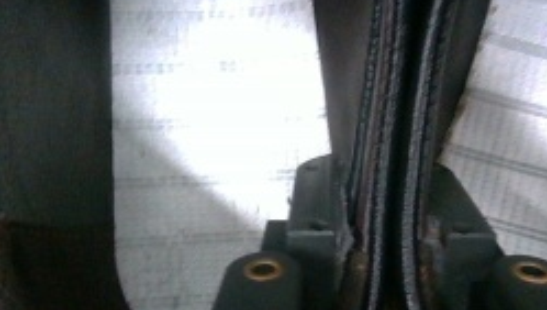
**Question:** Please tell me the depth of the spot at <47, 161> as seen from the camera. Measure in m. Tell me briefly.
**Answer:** It's 0.140 meters away.

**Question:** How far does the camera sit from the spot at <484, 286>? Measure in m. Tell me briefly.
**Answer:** Approximately 0.069 meters.

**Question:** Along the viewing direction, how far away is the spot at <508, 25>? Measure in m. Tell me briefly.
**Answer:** Close to 0.152 meters.

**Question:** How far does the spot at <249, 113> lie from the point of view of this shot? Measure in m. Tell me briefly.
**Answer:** Around 0.169 meters.

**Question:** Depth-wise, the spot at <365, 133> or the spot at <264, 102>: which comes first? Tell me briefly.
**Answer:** The spot at <365, 133> is closer.

